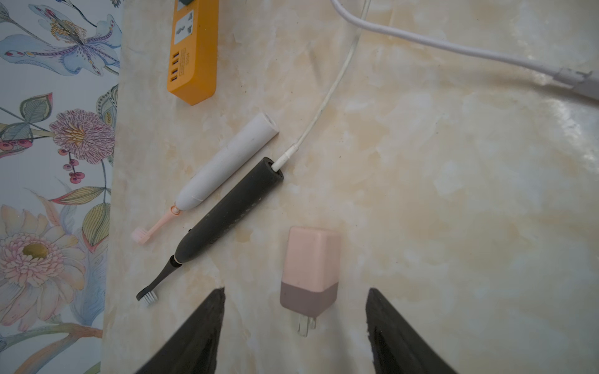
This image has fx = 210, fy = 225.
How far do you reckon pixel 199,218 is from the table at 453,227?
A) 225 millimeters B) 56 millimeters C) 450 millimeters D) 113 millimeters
A
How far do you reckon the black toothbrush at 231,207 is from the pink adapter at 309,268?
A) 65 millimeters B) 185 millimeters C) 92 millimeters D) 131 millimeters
C
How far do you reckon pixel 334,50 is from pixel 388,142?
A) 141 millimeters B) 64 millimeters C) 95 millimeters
C
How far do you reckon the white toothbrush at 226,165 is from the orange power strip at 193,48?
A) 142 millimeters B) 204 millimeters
A
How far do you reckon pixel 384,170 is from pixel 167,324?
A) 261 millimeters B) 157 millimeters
A
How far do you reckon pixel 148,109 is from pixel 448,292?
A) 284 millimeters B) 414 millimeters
B
